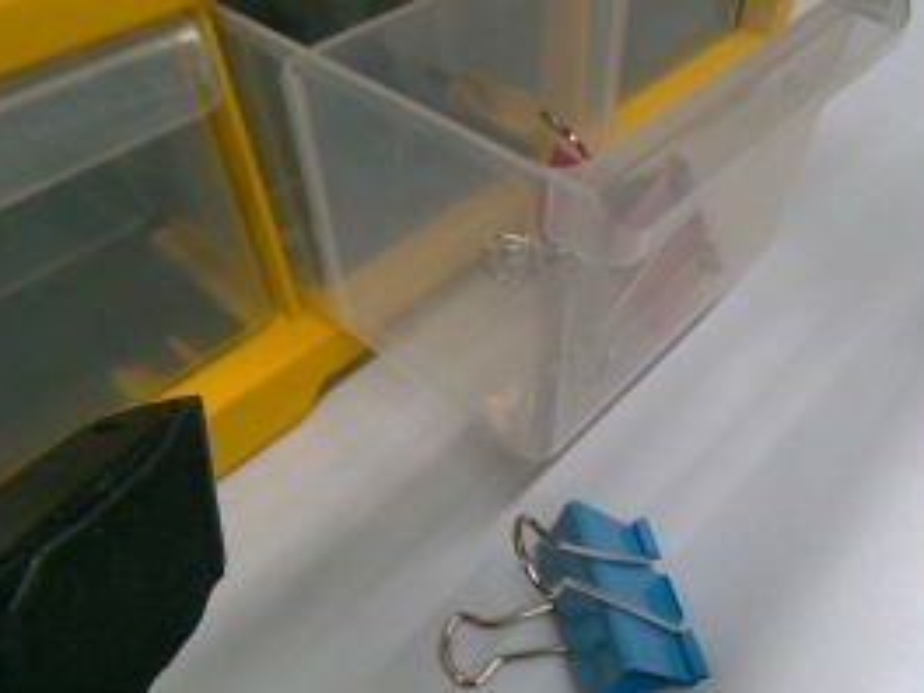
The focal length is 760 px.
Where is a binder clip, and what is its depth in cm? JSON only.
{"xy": [628, 645], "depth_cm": 15.6}
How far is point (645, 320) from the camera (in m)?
0.180
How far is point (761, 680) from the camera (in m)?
0.172
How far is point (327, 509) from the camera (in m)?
0.198
